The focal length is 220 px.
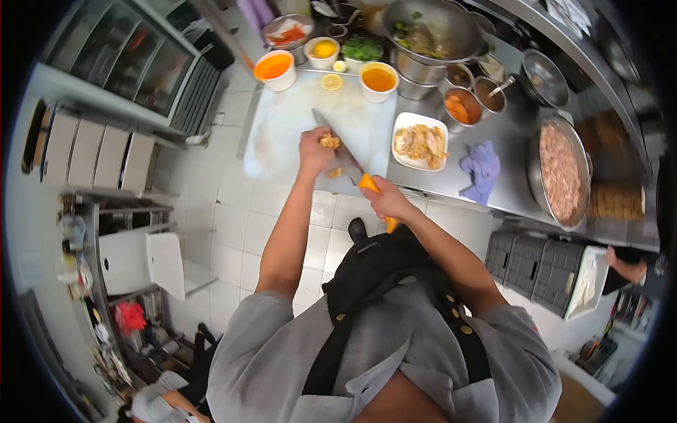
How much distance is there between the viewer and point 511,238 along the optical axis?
110.7 cm

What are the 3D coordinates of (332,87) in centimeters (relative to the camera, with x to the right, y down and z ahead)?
(-2.2, -33.1, 54.6)

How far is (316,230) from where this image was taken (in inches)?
55.59

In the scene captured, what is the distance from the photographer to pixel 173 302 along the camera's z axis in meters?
1.401

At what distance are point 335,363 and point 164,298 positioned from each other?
6.755 ft

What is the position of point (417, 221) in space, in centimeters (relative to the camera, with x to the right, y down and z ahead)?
(15.3, 3.1, 41.5)

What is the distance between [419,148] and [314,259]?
1053 millimetres

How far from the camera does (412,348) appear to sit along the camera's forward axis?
0.192 m

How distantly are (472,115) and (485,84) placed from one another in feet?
0.508

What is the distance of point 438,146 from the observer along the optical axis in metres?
0.516

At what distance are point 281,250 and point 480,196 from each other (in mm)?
561

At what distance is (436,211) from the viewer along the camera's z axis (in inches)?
54.48

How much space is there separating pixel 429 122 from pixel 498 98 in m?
0.275

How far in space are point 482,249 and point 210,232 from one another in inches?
79.27

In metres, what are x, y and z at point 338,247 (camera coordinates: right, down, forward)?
(-0.007, 0.270, 1.419)

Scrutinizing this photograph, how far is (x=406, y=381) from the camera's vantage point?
0.154m

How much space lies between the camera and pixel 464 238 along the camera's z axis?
135.6 cm

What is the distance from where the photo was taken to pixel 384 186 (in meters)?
0.465
